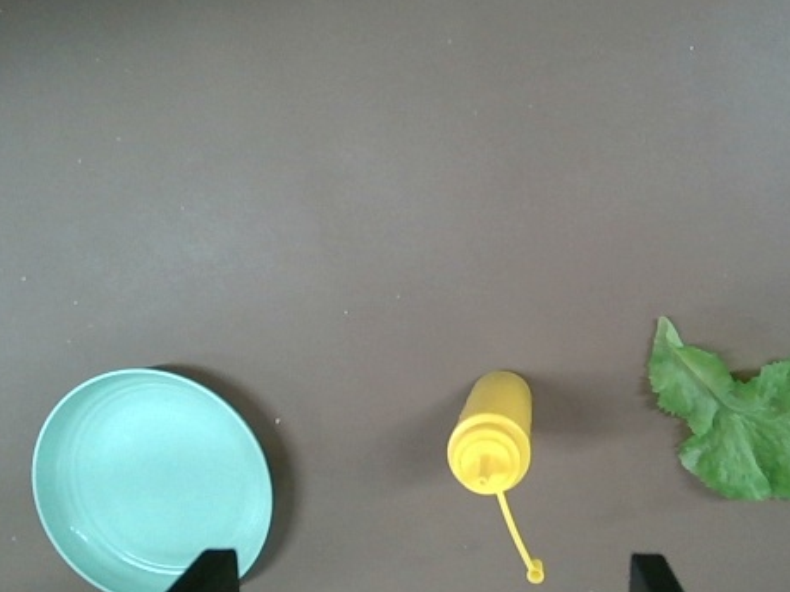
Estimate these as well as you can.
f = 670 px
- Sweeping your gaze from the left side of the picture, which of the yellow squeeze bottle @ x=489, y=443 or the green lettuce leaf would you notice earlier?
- the yellow squeeze bottle
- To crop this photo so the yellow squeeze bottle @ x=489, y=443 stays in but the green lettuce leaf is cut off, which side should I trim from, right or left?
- right
